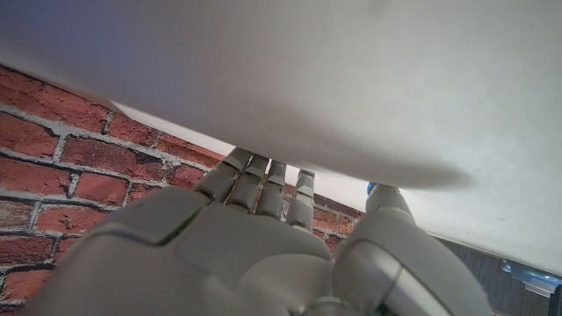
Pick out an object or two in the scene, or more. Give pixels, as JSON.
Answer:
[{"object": "white foam", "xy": [307, 80]}]

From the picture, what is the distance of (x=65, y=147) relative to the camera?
0.417 m
